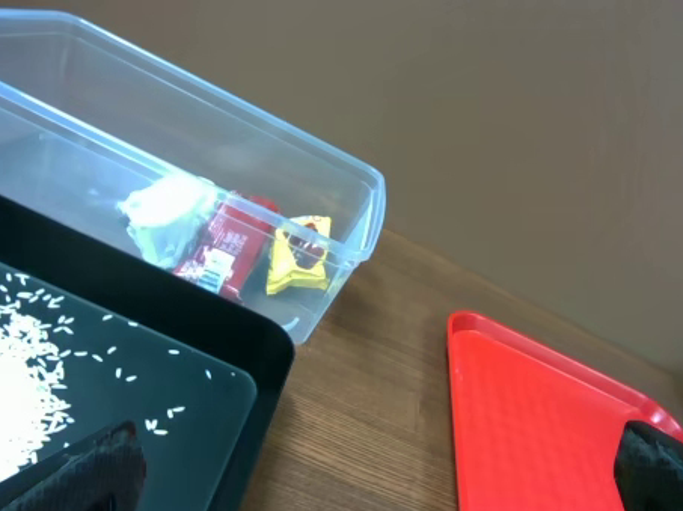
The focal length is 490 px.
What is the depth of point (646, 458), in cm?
8.6
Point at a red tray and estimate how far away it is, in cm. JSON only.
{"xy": [542, 412], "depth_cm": 45.2}
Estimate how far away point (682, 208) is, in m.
0.58
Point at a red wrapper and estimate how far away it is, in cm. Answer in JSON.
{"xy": [217, 269], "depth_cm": 32.9}
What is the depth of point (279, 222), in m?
0.30
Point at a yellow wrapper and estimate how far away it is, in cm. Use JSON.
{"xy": [297, 263], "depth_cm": 31.7}
